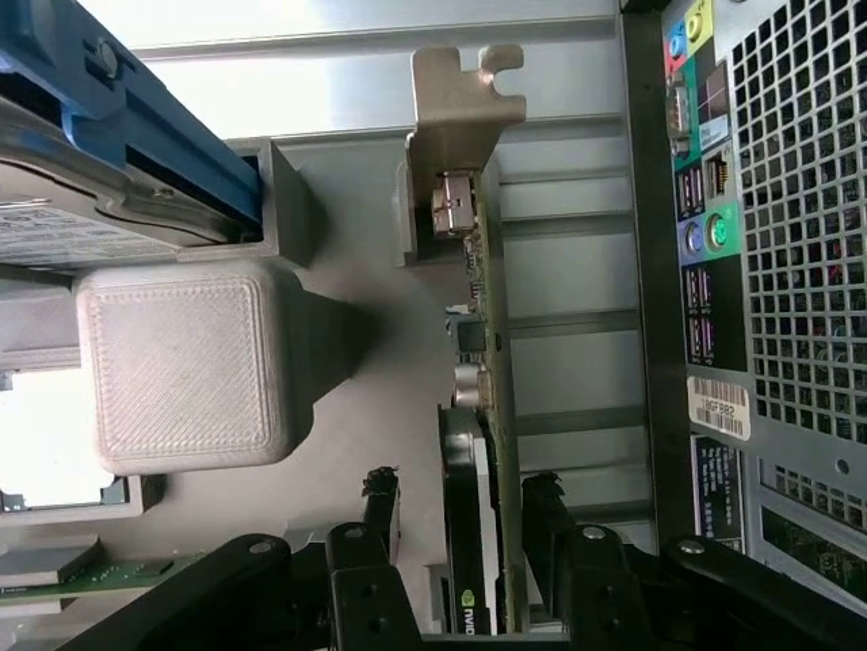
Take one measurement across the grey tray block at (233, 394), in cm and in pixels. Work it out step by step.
Real size ≈ 2.8 cm
Edges: (222, 261), (240, 467)
Size in the image = sqrt((240 - 222)^2 + (467 - 261)^2) = 207 px
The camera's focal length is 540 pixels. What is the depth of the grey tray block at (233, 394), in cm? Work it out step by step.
Depth = focal length * real size / size in the image = 540 * 2.8 / 207 = 7.3 cm
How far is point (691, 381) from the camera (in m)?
0.197
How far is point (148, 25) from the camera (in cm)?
21.2
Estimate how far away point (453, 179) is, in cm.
13.0
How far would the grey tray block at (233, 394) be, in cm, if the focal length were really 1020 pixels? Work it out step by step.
Depth = focal length * real size / size in the image = 1020 * 2.8 / 207 = 13.8 cm
